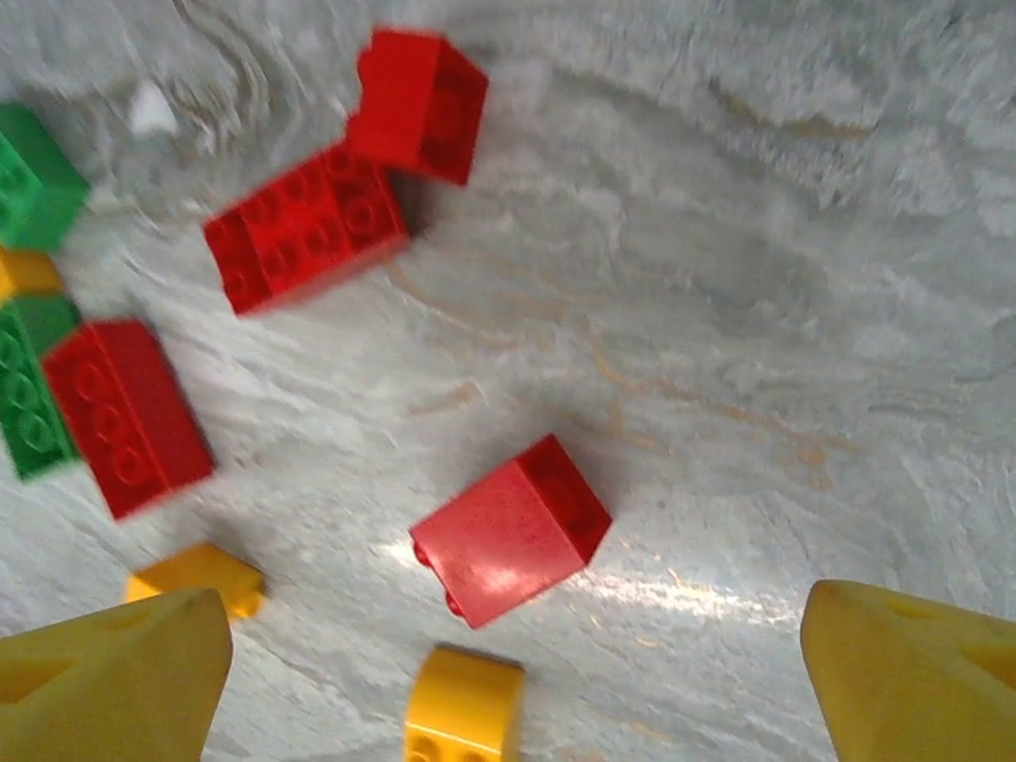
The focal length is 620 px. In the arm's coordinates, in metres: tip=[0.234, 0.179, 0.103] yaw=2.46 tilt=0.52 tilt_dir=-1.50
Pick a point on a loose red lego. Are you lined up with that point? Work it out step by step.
Loose red lego: at (511, 532)
Spot straight below the gripper: (628, 485)
Gap right in the picture ≈ -0.023 m
Gap up in the picture ≈ -0.005 m
Picture right, in the arm's axes = (cos(yaw), sin(yaw)) = (cos(2.46), sin(2.46)) = (-0.777, 0.630)
Picture up, in the arm's axes = (-sin(yaw), cos(yaw)) = (-0.630, -0.777)
Move = gap right × picture right + gap up × picture up = -0.023 × (-0.777, 0.630) + (-0.005) × (-0.630, -0.777) = (0.021, -0.011) m
Goal = tip + move = (0.234, 0.179) + (0.021, -0.011) = (0.255, 0.168) m
Distance to move = √(0.021² + (-0.011)²) = 0.024 m
Lined up (within 0.02 m)? 0.024 ≥ 0.02, so no
